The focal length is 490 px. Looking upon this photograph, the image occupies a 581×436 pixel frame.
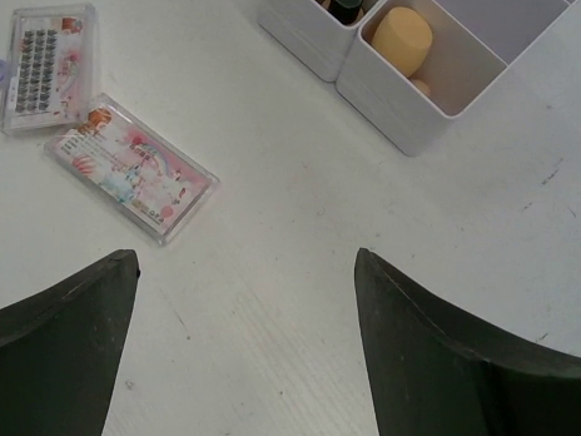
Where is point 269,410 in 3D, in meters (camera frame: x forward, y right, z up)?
(0.327, -0.014, -0.128)

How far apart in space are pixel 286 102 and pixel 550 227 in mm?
236

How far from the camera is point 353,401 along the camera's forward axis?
13.26 inches

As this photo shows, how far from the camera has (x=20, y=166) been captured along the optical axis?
1.154 ft

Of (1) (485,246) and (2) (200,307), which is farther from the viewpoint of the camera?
(1) (485,246)

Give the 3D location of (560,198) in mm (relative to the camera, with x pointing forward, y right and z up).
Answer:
(412, 222, 16)

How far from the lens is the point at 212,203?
1.199 ft

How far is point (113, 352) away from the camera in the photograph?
0.13 m

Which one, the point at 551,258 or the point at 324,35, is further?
the point at 551,258

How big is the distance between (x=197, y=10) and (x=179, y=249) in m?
0.21

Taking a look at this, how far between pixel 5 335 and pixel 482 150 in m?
0.40

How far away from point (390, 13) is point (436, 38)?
1.59 inches

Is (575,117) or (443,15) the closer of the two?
(443,15)

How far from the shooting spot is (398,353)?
0.342 ft

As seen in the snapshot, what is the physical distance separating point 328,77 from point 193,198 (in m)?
0.15

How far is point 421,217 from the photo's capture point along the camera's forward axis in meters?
0.39

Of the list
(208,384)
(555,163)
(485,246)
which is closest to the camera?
(208,384)

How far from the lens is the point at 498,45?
37.6cm

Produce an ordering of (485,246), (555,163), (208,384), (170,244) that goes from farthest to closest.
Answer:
(555,163)
(485,246)
(170,244)
(208,384)

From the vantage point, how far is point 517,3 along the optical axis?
0.35 meters

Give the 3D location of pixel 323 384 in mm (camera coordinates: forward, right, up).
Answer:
(338, 22, -113)

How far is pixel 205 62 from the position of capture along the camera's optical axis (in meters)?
0.40

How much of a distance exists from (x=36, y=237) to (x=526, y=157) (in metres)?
0.39
